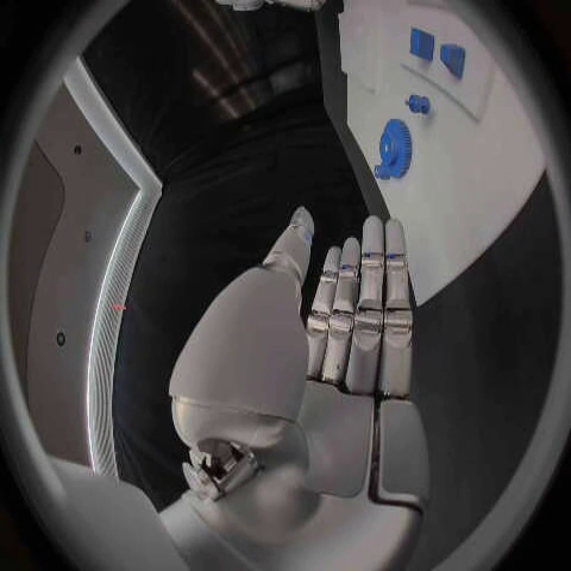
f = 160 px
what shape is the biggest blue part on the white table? it's round, like a wheel with teeth around the edge.
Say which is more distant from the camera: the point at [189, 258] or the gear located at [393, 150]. That would be the point at [189, 258].
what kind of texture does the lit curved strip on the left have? fine ridges or lines
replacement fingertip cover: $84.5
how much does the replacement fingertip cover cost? it costs $84.5.
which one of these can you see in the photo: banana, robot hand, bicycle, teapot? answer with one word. hand
